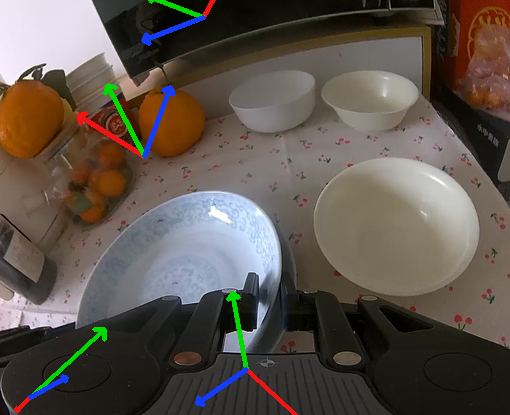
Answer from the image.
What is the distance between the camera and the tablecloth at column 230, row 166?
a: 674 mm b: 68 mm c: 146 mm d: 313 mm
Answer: d: 313 mm
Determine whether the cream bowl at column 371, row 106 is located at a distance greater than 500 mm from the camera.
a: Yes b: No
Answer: b: No
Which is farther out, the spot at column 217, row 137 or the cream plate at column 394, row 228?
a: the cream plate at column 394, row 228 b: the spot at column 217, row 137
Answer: b: the spot at column 217, row 137
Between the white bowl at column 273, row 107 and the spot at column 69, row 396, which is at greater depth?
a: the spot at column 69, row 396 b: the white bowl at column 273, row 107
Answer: b: the white bowl at column 273, row 107
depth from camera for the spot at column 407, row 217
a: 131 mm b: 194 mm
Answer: b: 194 mm
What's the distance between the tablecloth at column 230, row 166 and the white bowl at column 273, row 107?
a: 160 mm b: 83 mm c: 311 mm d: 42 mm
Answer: b: 83 mm
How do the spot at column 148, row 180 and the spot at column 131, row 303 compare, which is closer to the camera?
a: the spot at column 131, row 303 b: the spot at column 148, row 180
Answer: a: the spot at column 131, row 303
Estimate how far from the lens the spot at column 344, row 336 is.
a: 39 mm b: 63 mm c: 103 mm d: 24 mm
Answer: b: 63 mm
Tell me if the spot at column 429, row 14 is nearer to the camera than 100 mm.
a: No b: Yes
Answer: a: No
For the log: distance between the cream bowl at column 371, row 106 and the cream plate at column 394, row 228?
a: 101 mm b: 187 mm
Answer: b: 187 mm
